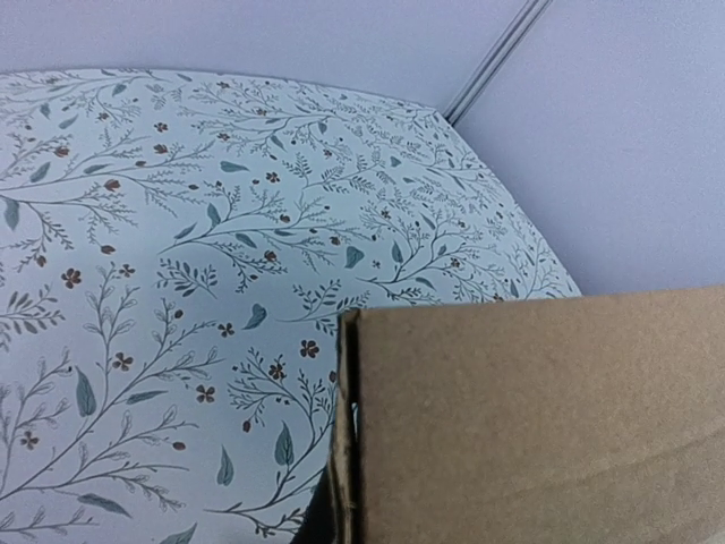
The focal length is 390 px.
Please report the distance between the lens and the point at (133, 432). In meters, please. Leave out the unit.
0.203
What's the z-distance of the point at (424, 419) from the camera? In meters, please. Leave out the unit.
0.049
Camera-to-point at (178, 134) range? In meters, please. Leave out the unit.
0.379
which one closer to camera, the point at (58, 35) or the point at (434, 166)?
point at (58, 35)
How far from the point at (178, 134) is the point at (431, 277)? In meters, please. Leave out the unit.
0.328
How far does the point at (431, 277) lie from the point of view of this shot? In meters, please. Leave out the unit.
0.435
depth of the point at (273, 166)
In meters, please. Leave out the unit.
0.420
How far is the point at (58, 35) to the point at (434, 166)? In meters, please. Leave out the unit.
0.588
